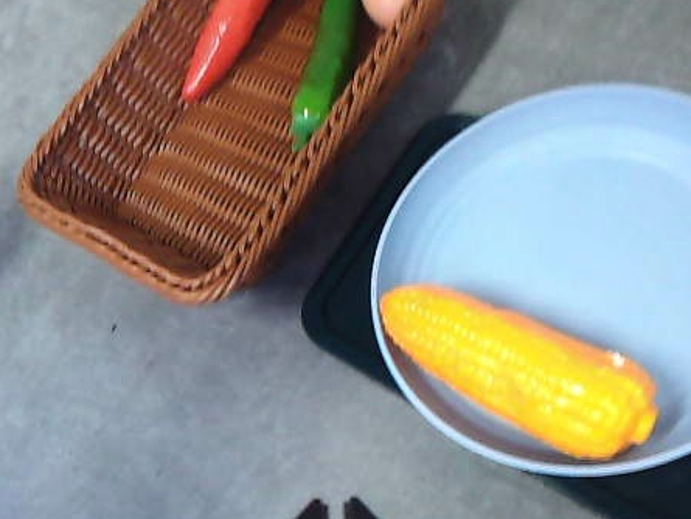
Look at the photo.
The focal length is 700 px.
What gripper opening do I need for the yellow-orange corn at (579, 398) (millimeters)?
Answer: Close to 45 millimeters.
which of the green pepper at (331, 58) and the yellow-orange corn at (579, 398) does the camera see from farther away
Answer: The green pepper is the farther one.
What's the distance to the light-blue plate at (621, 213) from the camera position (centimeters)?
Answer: That's 36.0 centimeters.
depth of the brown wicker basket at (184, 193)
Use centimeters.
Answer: Looks like 46.3 centimeters.
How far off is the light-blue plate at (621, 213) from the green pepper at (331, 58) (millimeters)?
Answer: 195 millimeters or so.
